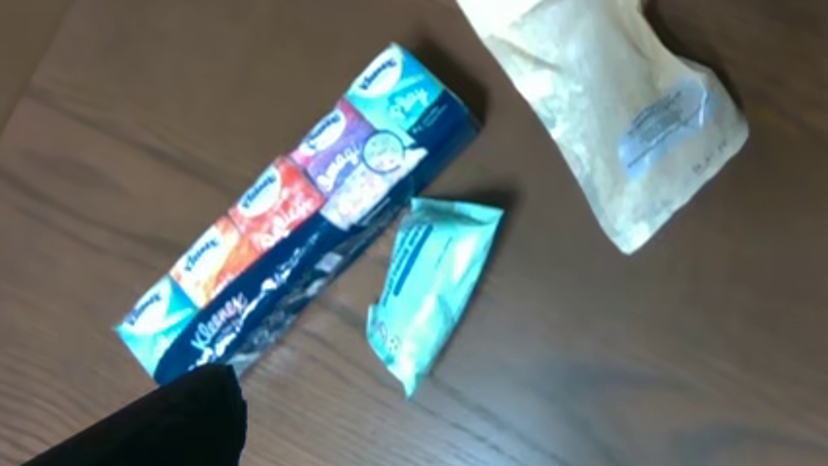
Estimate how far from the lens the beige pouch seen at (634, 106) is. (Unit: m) About 0.397 meters.
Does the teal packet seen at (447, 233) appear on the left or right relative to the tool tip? Left.
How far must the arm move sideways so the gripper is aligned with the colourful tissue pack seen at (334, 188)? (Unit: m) 0.106 meters left.
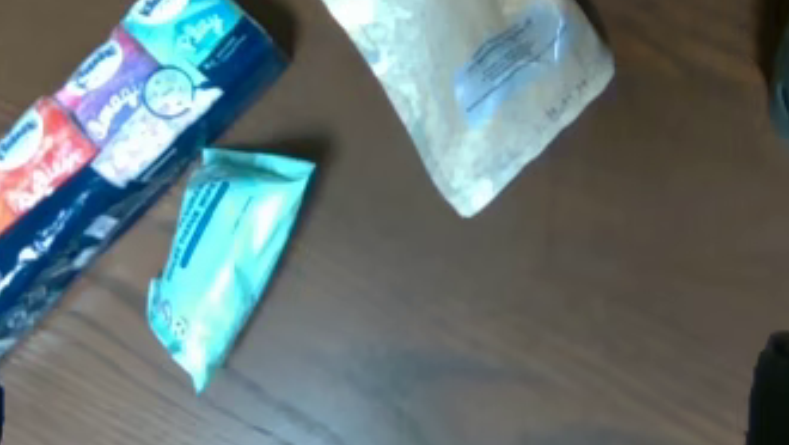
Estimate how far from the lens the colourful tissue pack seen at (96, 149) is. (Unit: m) About 0.403 meters.
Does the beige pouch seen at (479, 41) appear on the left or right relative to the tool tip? Right.
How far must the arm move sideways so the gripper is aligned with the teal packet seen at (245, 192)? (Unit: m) 0.036 meters left.
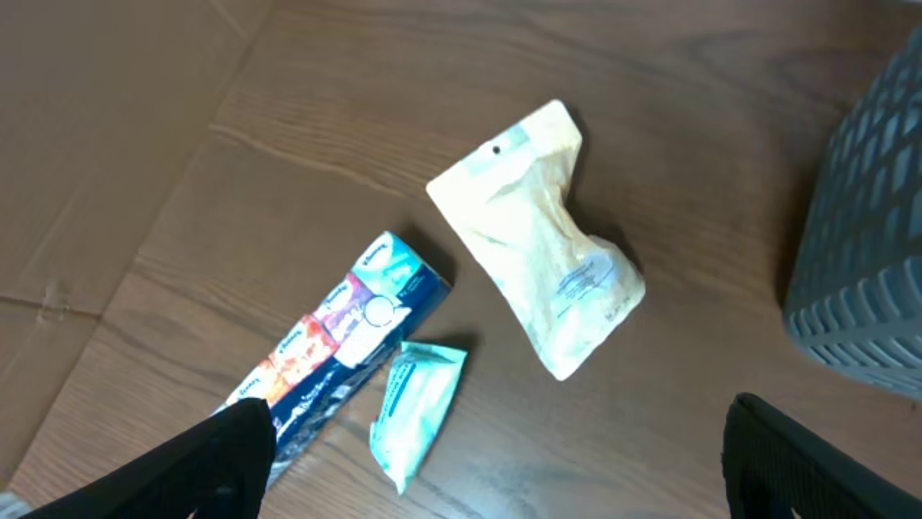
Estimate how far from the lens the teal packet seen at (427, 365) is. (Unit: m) About 0.400 meters.
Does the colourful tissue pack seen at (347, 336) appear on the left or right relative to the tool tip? Left.
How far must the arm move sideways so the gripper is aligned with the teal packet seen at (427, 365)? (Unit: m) 0.032 meters left.
